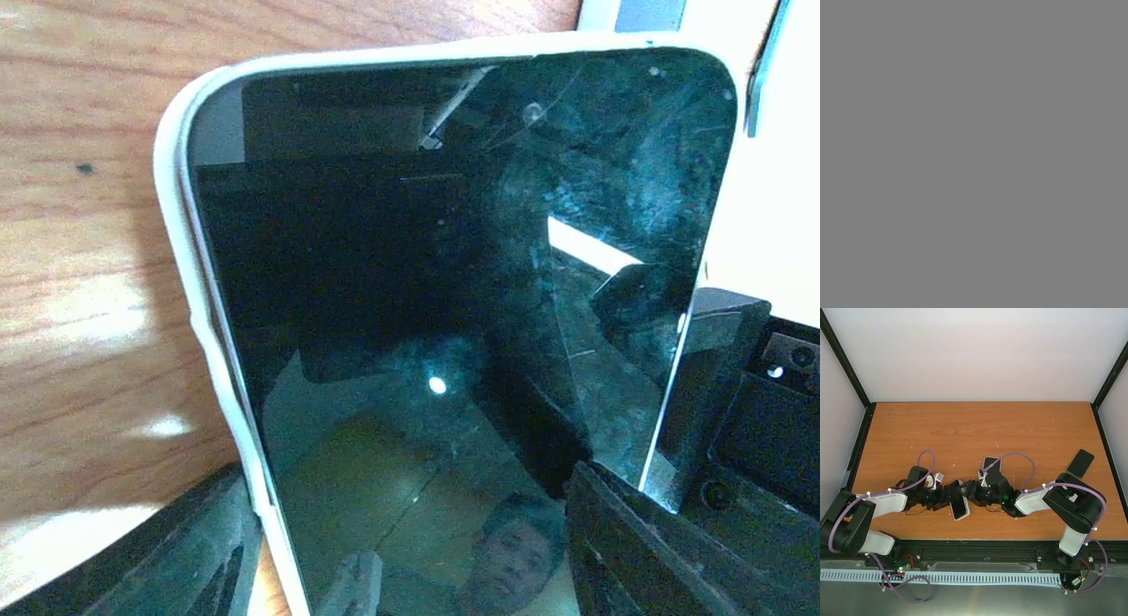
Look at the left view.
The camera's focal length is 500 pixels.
To reach the white phone case at 180,192, the hand has to go left.
In the wrist camera image, pointing straight at the white phone case at 180,192 requires the gripper to move up.
